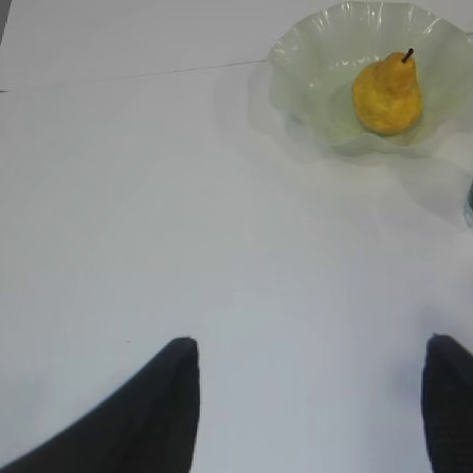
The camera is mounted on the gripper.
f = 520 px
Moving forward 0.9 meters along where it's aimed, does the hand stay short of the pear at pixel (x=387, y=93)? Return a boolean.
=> False
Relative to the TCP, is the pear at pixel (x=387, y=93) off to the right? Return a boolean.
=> True
